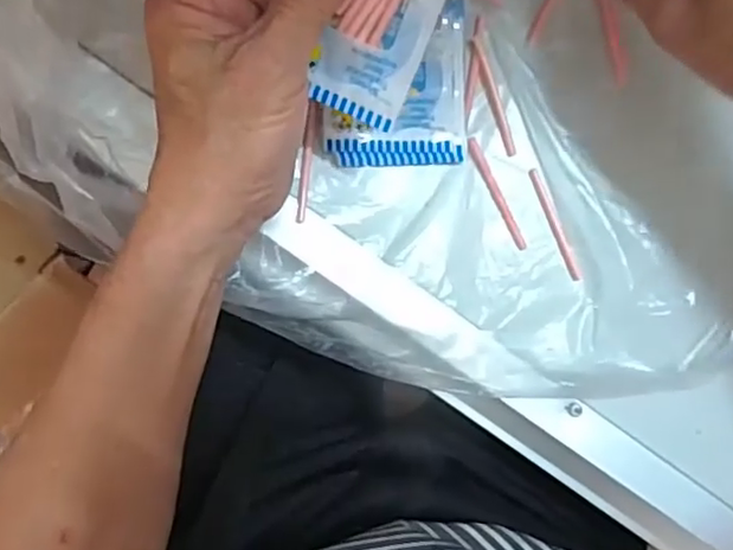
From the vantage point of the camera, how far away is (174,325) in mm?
305

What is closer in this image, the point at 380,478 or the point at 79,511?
the point at 79,511

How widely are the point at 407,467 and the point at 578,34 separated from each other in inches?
10.48

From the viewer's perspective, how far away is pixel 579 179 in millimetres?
382

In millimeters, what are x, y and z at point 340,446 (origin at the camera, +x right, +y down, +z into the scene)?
(-16, 106, 449)

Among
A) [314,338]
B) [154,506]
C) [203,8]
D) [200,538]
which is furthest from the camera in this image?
[200,538]

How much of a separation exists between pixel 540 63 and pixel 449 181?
0.081 meters

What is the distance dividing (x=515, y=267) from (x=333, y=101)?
13.5 cm

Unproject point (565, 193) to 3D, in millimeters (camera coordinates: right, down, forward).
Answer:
(106, -43, 384)

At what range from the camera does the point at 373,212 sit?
1.230 feet

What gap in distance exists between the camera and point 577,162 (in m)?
0.382

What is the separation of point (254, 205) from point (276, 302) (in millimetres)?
72

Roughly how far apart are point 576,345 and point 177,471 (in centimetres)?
21.4

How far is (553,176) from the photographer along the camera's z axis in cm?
38.4

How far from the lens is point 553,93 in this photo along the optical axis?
385 mm

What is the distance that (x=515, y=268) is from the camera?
38.1 cm

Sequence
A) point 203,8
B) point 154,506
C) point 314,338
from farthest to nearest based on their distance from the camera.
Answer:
point 314,338
point 154,506
point 203,8

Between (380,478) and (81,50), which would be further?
(380,478)

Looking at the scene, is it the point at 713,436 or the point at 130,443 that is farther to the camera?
the point at 713,436

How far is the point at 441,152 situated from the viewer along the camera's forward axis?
0.373 metres

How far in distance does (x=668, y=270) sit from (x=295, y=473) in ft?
0.800

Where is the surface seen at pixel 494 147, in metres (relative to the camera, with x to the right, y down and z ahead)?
(0.067, -0.067, 0.381)

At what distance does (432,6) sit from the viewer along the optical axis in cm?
28.6
